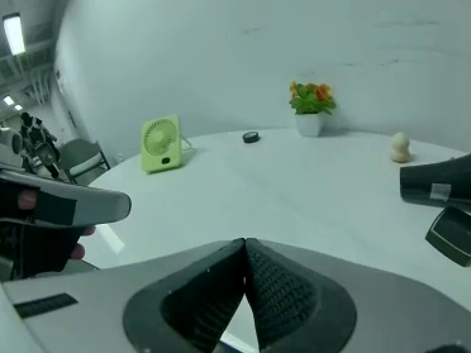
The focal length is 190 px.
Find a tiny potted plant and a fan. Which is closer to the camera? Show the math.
Tiny potted plant: at (312, 101), depth ~ 44.7 cm
Fan: at (162, 132), depth ~ 55.3 cm
Depths: 44.7 < 55.3
Closer: tiny potted plant
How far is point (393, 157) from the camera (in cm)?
32.6
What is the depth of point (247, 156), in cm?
49.9
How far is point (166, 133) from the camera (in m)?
0.55
